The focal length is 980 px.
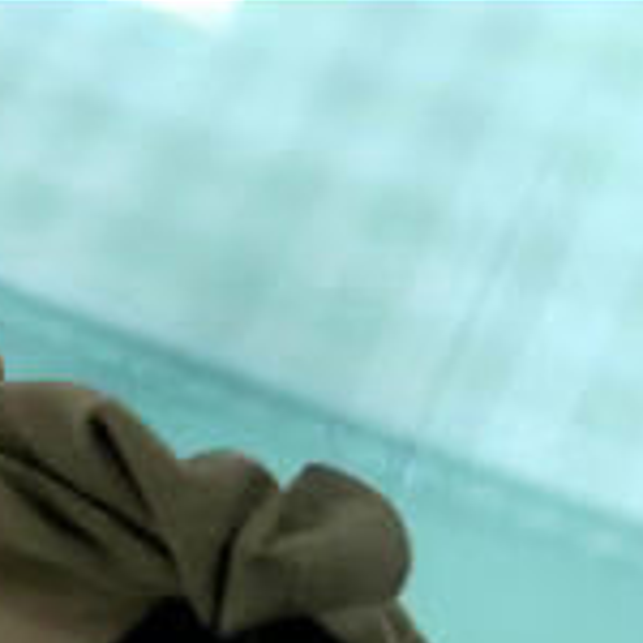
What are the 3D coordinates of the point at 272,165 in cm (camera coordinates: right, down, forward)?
(-3.3, -10.2, 65.3)

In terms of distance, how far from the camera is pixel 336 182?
0.648 metres

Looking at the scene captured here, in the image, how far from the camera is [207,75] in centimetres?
68.3

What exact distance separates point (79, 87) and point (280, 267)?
200 mm

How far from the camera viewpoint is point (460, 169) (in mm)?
649

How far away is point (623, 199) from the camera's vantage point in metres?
0.631

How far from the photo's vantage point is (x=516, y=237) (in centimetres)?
62.4

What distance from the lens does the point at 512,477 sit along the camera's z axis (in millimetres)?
561

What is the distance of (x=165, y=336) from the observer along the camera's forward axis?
0.613 m

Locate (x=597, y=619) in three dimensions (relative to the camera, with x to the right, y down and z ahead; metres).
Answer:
(0.145, 0.158, 0.526)

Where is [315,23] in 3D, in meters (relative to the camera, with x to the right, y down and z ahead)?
(-0.006, -0.205, 0.705)

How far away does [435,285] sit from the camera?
2.015ft

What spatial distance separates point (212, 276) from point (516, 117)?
8.70 inches

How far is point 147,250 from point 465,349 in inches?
8.31

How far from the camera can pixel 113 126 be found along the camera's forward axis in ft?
2.208

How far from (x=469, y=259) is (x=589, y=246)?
71 mm

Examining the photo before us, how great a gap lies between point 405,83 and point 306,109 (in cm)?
6.7

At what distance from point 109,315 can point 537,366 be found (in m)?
0.264
